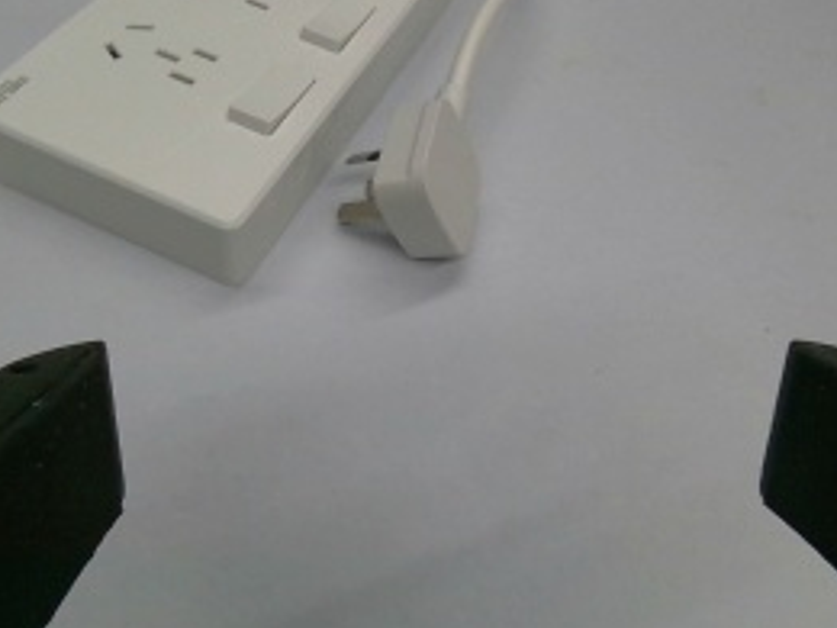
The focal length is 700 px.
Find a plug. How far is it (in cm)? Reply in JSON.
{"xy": [416, 207], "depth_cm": 18.7}
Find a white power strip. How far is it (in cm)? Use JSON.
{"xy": [172, 120], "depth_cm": 19.5}
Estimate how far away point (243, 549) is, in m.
0.160
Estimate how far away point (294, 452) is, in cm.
17.4
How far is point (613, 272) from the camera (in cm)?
21.8
